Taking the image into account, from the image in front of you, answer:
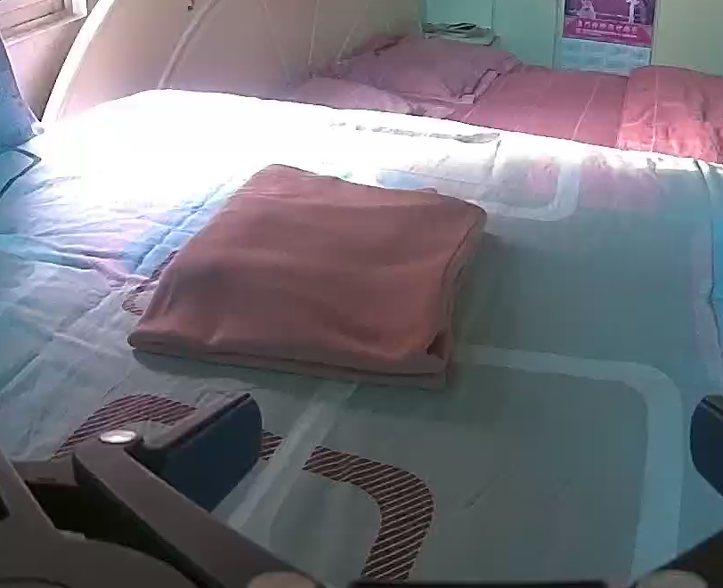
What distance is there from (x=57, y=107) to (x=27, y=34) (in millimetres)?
157

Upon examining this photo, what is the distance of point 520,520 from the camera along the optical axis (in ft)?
1.110

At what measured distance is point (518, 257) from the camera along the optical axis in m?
0.597

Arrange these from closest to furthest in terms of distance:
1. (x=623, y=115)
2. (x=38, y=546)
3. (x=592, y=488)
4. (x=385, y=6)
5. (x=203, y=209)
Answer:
(x=38, y=546), (x=592, y=488), (x=203, y=209), (x=623, y=115), (x=385, y=6)

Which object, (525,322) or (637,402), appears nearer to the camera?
(637,402)

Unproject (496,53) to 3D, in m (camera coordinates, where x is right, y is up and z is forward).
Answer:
(0.486, 0.899, 2.330)

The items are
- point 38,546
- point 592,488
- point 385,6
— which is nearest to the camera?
point 38,546

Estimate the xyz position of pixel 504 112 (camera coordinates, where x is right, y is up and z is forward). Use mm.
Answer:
(378, 488, 1713)

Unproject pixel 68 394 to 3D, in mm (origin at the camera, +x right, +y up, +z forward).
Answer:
(-230, -79, 479)

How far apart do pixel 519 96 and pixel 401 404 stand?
1.623m

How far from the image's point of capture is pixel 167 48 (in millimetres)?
1304

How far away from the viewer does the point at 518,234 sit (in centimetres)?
63.5

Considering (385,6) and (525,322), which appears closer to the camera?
(525,322)

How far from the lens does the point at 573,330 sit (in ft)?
1.633

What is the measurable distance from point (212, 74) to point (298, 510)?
4.319ft

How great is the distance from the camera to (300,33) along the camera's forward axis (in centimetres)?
179.2

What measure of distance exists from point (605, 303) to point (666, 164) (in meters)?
0.330

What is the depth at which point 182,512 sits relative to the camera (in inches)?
3.02

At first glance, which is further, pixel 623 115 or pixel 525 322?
pixel 623 115

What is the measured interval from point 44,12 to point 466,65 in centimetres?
142.8

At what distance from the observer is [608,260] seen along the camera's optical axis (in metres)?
0.587

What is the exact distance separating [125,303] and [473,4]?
102.51 inches

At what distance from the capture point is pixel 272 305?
1.617 ft
